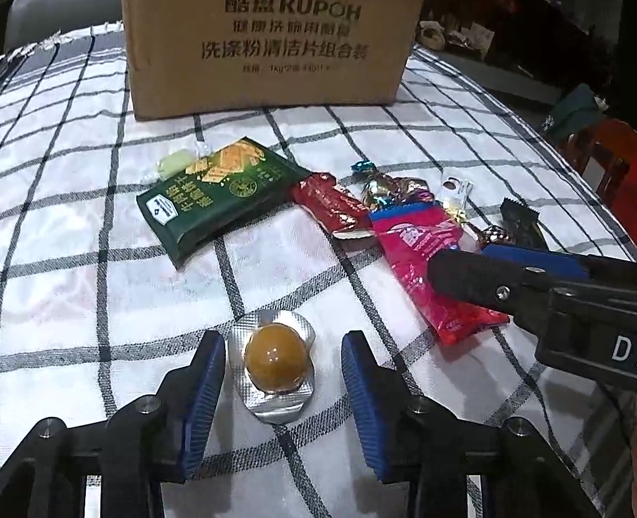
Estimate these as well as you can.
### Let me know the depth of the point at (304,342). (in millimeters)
Approx. 130 millimeters

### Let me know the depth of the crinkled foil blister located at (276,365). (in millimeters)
Approx. 118 millimeters

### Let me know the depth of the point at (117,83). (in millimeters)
Approx. 271 millimeters

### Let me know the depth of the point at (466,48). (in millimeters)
Approx. 2013 millimeters

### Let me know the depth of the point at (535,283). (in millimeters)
Approx. 93 millimeters

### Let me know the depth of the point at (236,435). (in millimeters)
Approx. 115 millimeters

